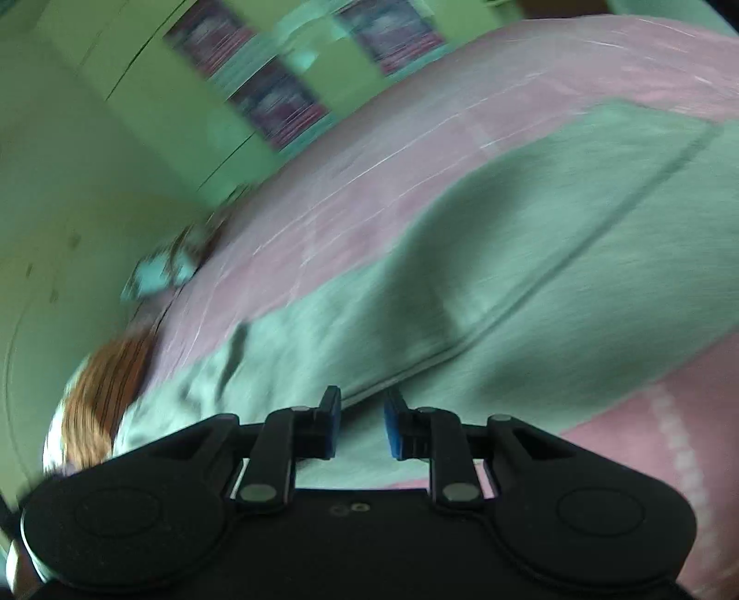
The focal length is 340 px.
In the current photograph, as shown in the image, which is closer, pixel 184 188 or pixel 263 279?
pixel 263 279

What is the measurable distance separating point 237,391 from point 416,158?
39.0 cm

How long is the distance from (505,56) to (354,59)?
1.229 m

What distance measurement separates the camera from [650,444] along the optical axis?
0.105 meters

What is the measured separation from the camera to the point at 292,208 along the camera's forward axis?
0.690m

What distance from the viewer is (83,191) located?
3.943 ft

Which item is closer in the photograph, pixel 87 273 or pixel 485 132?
pixel 485 132

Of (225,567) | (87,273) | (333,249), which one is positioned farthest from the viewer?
(87,273)

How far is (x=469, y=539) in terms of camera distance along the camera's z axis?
4.7cm

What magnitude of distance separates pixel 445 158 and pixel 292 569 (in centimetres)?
45.0

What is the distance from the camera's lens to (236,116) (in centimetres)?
164.3

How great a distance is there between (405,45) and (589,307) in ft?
6.136

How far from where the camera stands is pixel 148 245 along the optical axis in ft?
4.823

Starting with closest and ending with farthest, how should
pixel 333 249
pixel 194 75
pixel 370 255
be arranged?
pixel 370 255 < pixel 333 249 < pixel 194 75

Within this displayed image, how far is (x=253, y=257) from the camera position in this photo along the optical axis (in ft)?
2.134

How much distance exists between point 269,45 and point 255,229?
139.4 centimetres

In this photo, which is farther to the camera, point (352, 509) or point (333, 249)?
point (333, 249)

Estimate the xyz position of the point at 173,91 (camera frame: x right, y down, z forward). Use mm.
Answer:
(-1151, -1360, 1474)

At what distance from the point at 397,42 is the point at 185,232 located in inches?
55.42

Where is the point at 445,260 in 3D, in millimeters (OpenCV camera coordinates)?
(52, -40, 225)

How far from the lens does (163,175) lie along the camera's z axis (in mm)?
1760

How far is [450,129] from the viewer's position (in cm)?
45.6

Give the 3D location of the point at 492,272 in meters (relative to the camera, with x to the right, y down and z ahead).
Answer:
(0.079, -0.030, 0.209)
